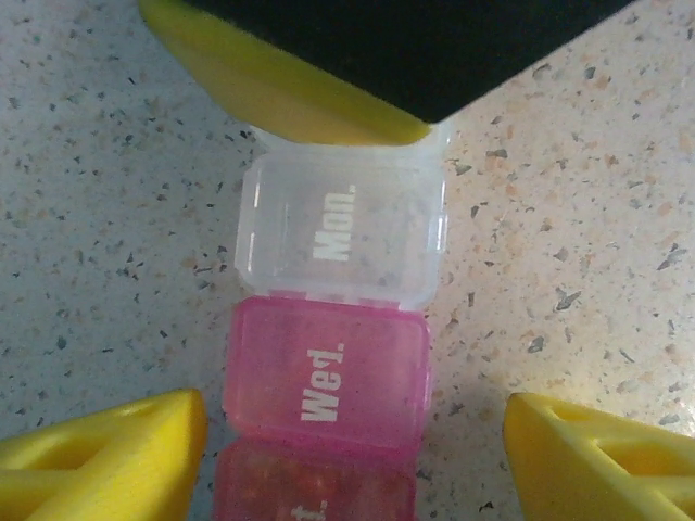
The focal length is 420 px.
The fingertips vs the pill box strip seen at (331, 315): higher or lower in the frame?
lower
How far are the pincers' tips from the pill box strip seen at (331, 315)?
around 0.027 meters
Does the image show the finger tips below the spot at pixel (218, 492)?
no
